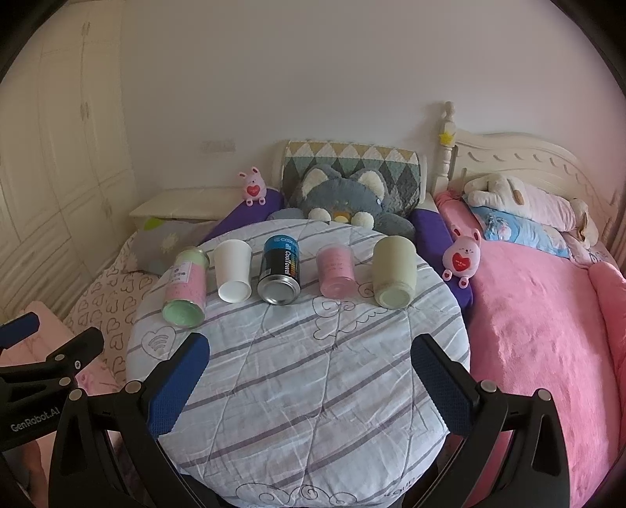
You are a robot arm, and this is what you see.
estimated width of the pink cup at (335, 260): 5 cm
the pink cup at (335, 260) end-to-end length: 9 cm
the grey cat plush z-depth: 96 cm
